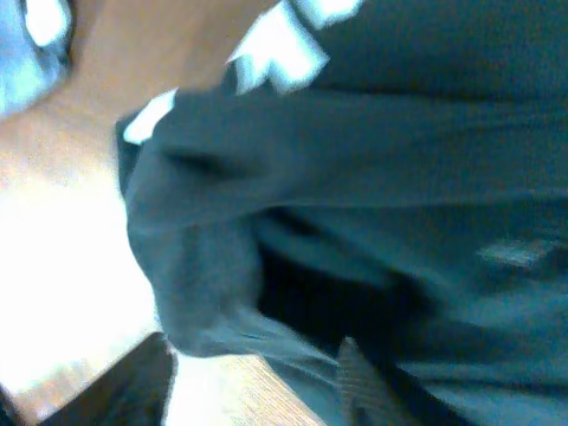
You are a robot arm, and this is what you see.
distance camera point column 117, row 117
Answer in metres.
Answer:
~0.287 m
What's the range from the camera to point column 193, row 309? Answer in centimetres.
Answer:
~16.2 cm
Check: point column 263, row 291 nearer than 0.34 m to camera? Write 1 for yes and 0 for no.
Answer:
1
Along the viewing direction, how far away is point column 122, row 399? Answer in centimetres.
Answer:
~6.0 cm
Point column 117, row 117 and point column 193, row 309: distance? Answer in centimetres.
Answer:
~19.1 cm
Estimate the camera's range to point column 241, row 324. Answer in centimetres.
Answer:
~15.5 cm
